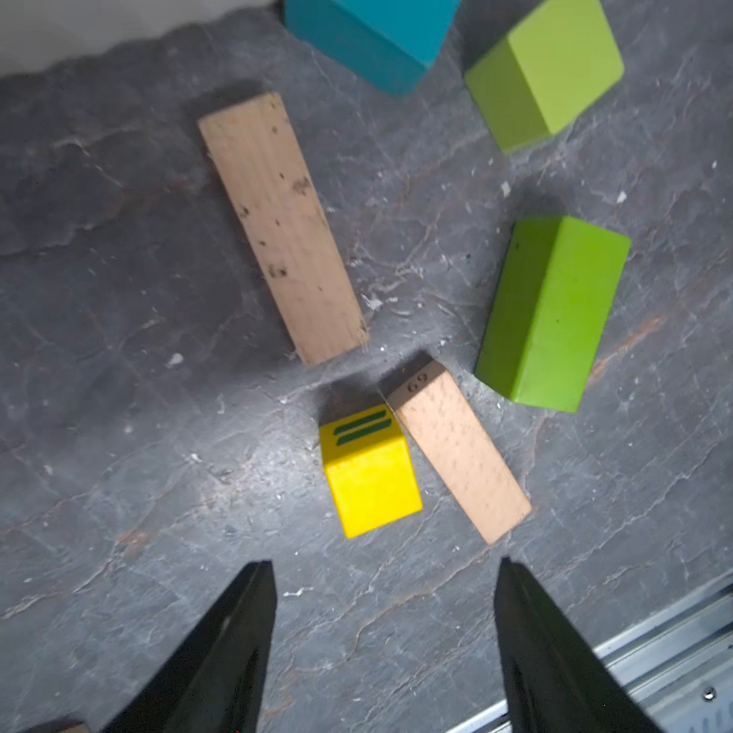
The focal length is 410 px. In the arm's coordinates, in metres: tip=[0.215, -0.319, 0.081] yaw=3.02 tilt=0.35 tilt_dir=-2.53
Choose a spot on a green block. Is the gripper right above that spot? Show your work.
Green block: pixel (565, 258)
Spot straight below the gripper: (346, 489)
Offset right in the image ≈ 0.072 m
Offset up in the image ≈ 0.069 m
Image right, in the arm's axes = (cos(yaw), sin(yaw)) = (cos(3.02), sin(3.02)) = (-0.993, 0.121)
Image up, in the arm's axes = (-sin(yaw), cos(yaw)) = (-0.121, -0.993)
Move = offset right × image right + offset up × image up = 0.072 × (-0.993, 0.121) + 0.069 × (-0.121, -0.993) = (-0.080, -0.060) m
Goal = tip + move = (0.215, -0.319) + (-0.080, -0.060) = (0.135, -0.379) m
Length of the move = √((-0.080)² + (-0.060)²) = 0.100 m
Lined up (within 0.02 m)? 0.100 ≥ 0.02, so no
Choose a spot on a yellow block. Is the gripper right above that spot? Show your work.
Yellow block: pixel (365, 444)
Spot straight below the gripper: (346, 489)
Offset right in the image ≈ 0.006 m
Offset up in the image ≈ 0.014 m
Image right, in the arm's axes = (cos(yaw), sin(yaw)) = (cos(3.02), sin(3.02)) = (-0.993, 0.121)
Image up, in the arm's axes = (-sin(yaw), cos(yaw)) = (-0.121, -0.993)
Move = offset right × image right + offset up × image up = 0.006 × (-0.993, 0.121) + 0.014 × (-0.121, -0.993) = (-0.008, -0.013) m
Goal = tip + move = (0.215, -0.319) + (-0.008, -0.013) = (0.207, -0.332) m
Length of the move = √((-0.008)² + (-0.013)²) = 0.015 m
Lined up (within 0.02 m)? 0.015 < 0.02, so yes
